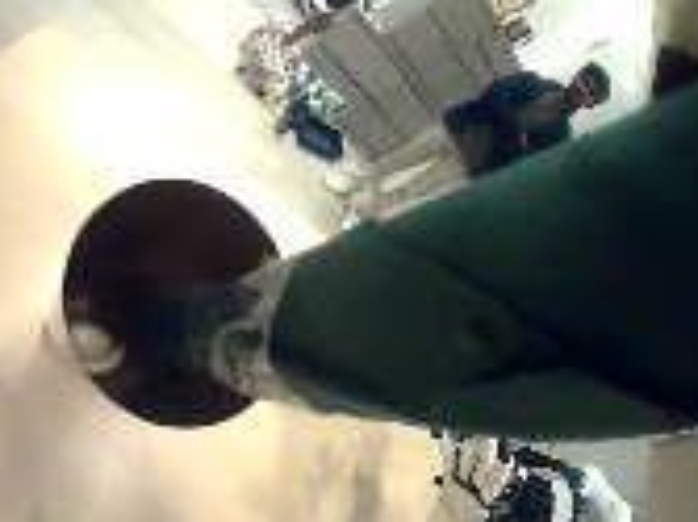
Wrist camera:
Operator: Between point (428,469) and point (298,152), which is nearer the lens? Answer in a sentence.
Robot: Checking point (298,152) against point (428,469), the one with less depth is point (428,469).
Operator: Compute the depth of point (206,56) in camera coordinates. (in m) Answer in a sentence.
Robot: From where the picture was taken, point (206,56) is about 1.42 m away.
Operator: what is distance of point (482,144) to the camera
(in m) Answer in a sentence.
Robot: The range from the camera to point (482,144) is 1.45 m.
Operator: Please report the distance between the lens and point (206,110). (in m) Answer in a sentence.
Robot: From where the picture was taken, point (206,110) is about 1.33 m away.
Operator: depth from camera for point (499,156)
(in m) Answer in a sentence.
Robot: Looking through the camera, point (499,156) is about 1.45 m away.
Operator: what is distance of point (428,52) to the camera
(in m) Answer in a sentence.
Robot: The range from the camera to point (428,52) is 1.75 m.
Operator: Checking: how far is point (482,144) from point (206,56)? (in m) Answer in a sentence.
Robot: The distance of point (482,144) from point (206,56) is about 1.58 m.
